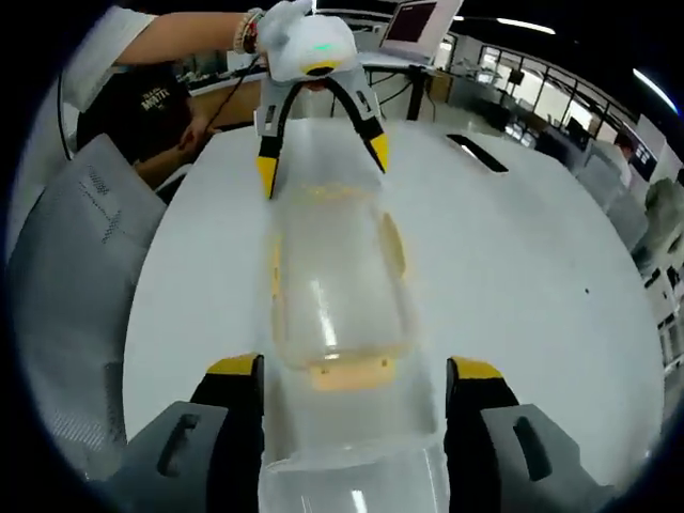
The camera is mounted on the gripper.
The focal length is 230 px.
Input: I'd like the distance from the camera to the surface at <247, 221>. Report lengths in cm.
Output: 23 cm
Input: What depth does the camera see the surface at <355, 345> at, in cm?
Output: 16 cm
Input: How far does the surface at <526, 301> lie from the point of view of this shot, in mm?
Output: 191 mm
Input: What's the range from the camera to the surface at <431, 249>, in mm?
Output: 222 mm
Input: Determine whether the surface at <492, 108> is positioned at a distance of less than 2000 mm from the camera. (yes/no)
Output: No
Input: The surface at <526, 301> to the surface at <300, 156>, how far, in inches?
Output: 14 in
